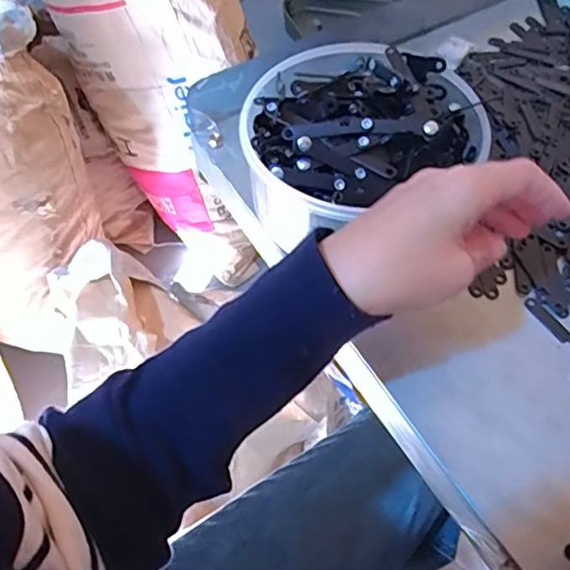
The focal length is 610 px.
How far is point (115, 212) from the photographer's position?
1.441 metres

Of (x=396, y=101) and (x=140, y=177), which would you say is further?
(x=140, y=177)

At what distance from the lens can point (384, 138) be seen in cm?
35.0

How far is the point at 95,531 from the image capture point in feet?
0.934

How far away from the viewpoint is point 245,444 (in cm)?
97.8

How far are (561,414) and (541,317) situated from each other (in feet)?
0.208

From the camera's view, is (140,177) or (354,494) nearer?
(354,494)

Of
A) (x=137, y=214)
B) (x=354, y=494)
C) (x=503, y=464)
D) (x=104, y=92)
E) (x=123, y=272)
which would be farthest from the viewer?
(x=137, y=214)

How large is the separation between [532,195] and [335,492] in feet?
1.053

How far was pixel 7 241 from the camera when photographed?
40.49 inches

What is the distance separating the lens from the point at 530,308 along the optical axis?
14.66 inches

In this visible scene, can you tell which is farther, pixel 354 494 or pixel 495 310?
pixel 354 494

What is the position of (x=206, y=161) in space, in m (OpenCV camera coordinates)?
(-0.059, -0.093, 0.457)

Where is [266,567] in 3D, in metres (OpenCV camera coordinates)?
(-0.015, 0.227, 0.487)

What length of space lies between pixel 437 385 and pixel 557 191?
0.121m

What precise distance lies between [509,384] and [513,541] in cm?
8.4

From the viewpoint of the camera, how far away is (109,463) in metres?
0.287

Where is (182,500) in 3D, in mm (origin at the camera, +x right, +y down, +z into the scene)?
(-51, 108, 303)

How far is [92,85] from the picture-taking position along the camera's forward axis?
1179mm

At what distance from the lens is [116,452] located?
11.39 inches

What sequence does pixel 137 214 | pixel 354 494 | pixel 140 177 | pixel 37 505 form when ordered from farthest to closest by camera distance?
1. pixel 137 214
2. pixel 140 177
3. pixel 354 494
4. pixel 37 505

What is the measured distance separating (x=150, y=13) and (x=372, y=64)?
77.5cm

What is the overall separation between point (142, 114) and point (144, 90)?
0.055 m
